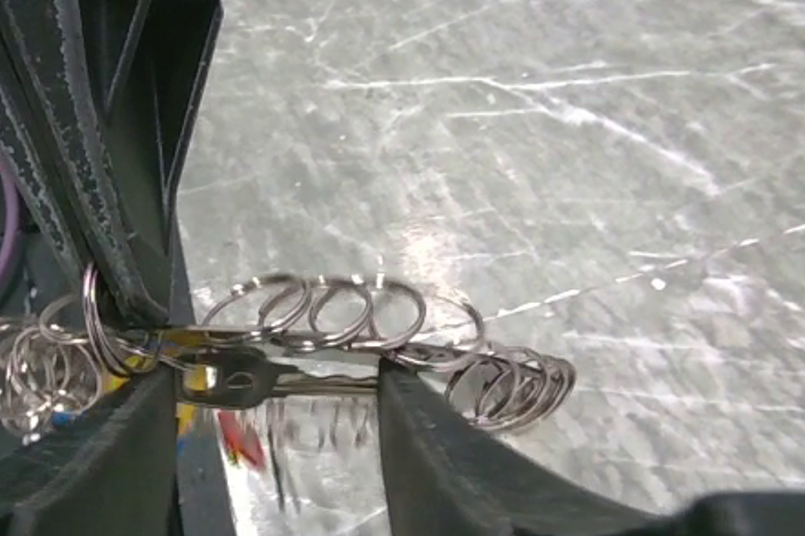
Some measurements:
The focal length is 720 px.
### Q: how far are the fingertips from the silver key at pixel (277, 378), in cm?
approx. 0.7cm

